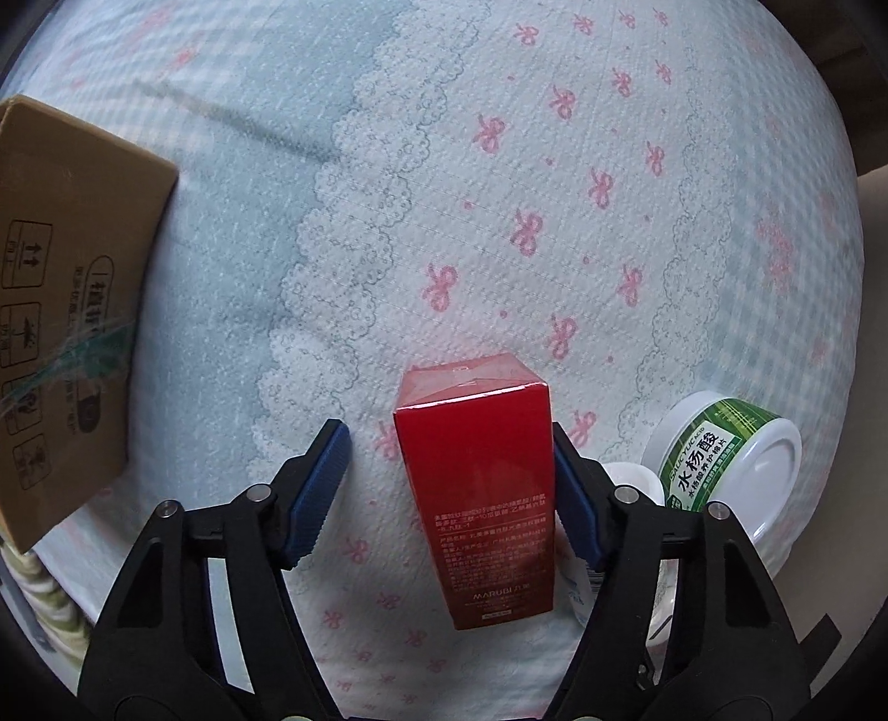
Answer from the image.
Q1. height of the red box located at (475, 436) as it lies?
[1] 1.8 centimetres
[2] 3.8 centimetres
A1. 2

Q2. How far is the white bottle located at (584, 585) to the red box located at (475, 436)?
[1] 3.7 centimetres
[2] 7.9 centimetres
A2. 2

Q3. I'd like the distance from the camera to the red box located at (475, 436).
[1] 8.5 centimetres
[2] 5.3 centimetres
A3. 1

